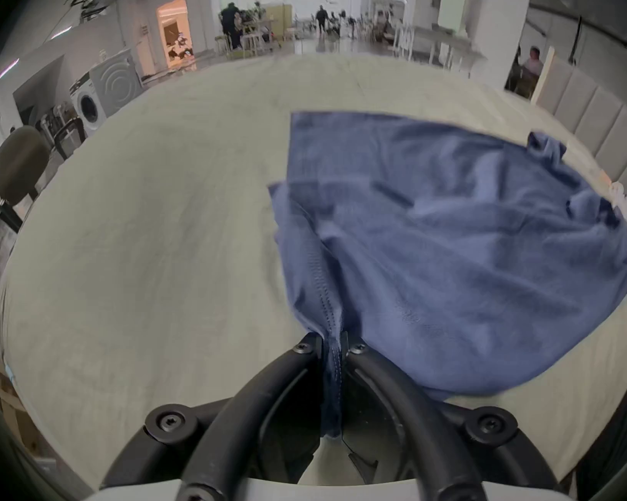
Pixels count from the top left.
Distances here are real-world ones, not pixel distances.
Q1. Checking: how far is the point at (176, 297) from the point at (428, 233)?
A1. 190mm

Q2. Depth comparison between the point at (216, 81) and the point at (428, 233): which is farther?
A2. The point at (216, 81)

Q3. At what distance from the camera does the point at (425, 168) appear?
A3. 187mm

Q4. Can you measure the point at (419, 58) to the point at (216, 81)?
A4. 5067mm

